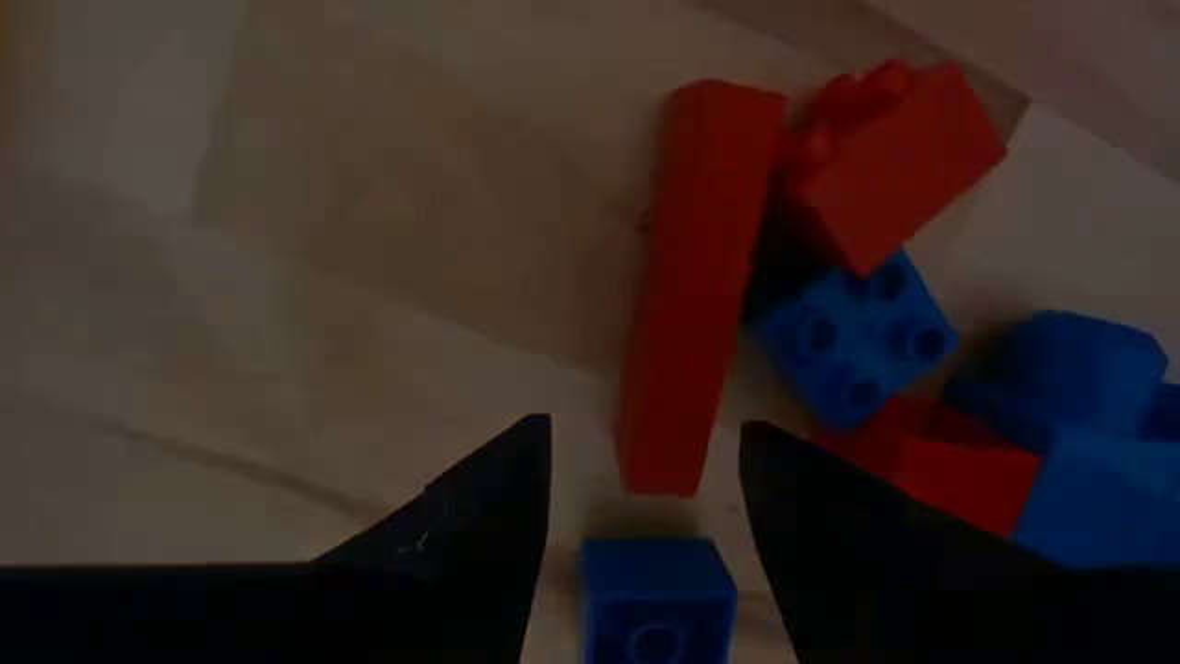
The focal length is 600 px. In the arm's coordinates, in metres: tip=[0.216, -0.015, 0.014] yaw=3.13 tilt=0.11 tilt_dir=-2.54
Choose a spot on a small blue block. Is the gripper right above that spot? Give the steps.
Small blue block: at (659, 591)
Spot straight below the gripper: (647, 420)
Gap right in the picture ≈ 0.003 m
Gap up in the picture ≈ -0.041 m
Picture right, in the arm's axes = (cos(yaw), sin(yaw)) = (cos(3.13), sin(3.13)) = (-1.000, 0.012)
Picture up, in the arm's axes = (-sin(yaw), cos(yaw)) = (-0.012, -1.000)
Move = gap right × picture right + gap up × picture up = 0.003 × (-1.000, 0.012) + (-0.041) × (-0.012, -1.000) = (-0.003, 0.041) m
New position = tip + move = (0.216, -0.015) + (-0.003, 0.041) = (0.213, 0.026) m
Distance to move = √((-0.003)² + 0.041²) = 0.041 m
Lined up (within 0.02 m)? 0.041 ≥ 0.02, so no
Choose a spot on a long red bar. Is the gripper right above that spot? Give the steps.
Long red bar: at (686, 286)
Spot straight below the gripper: (647, 420)
Gap right in the picture ≈ 0.006 m
Gap up in the picture ≈ 0.026 m
Picture right, in the arm's axes = (cos(yaw), sin(yaw)) = (cos(3.13), sin(3.13)) = (-1.000, 0.012)
Picture up, in the arm's axes = (-sin(yaw), cos(yaw)) = (-0.012, -1.000)
Move = gap right × picture right + gap up × picture up = 0.006 × (-1.000, 0.012) + 0.026 × (-0.012, -1.000) = (-0.006, -0.026) m
New position = tip + move = (0.216, -0.015) + (-0.006, -0.026) = (0.210, -0.041) m
Distance to move = √((-0.006)² + (-0.026)²) = 0.027 m
Lined up (within 0.02 m)? 0.027 ≥ 0.02, so no
